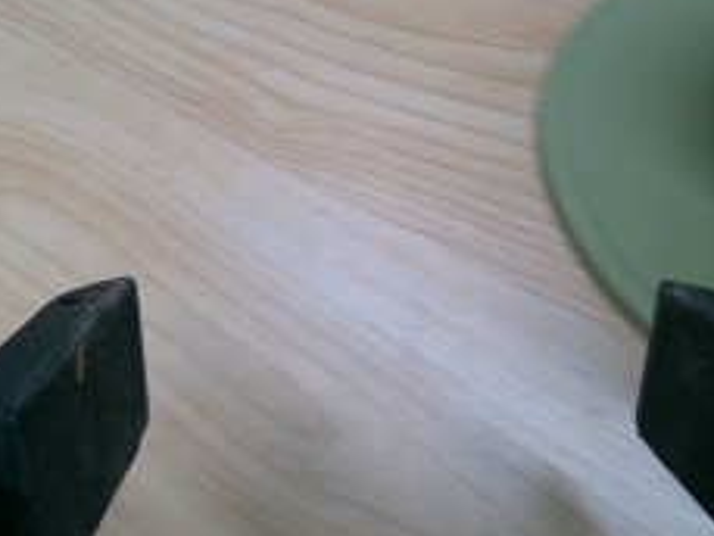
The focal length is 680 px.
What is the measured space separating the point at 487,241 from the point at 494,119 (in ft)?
0.122

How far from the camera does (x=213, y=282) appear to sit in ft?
0.475

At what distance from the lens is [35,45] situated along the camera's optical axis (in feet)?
0.637

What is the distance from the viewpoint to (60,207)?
159 millimetres

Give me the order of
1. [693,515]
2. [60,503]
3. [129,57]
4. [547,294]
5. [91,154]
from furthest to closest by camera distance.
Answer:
[129,57]
[91,154]
[547,294]
[693,515]
[60,503]

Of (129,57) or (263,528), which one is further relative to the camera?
(129,57)

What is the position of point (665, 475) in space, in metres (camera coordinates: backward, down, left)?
(-0.118, 0.036, -0.054)

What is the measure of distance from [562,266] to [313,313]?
0.053 m

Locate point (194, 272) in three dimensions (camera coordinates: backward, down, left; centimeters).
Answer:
(-14.6, 0.1, 3.5)

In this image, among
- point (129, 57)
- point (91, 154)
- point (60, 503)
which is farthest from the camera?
point (129, 57)

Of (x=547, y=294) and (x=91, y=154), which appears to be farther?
(x=91, y=154)

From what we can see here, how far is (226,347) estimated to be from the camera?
0.136 meters

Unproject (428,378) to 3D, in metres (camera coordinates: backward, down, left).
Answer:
(-0.130, 0.021, -0.014)

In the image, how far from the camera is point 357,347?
13.5cm

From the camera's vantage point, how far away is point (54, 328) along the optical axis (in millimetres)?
79

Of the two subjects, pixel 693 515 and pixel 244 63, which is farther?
pixel 244 63

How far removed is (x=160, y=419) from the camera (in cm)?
12.7

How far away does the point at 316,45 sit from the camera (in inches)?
7.37

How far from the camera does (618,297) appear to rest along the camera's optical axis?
13.5 centimetres

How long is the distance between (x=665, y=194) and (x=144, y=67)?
5.34 inches

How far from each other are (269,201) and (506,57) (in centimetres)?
7.5

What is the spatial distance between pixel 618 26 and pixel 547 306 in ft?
0.282

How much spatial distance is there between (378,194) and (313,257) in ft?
0.073
